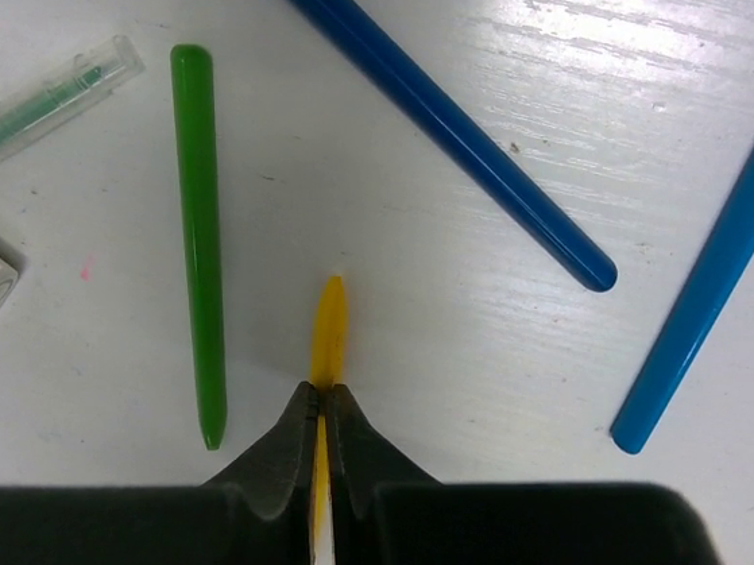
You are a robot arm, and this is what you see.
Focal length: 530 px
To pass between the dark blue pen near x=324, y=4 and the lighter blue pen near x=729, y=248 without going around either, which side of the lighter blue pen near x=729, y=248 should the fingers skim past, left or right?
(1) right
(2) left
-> 2
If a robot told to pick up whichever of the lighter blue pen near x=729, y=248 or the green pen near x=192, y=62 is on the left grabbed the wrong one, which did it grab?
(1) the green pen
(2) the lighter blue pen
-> 2
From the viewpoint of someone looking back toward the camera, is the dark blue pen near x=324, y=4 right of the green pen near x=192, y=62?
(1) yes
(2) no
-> 2
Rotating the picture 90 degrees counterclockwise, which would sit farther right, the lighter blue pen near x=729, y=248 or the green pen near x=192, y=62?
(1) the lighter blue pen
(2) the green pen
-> 1
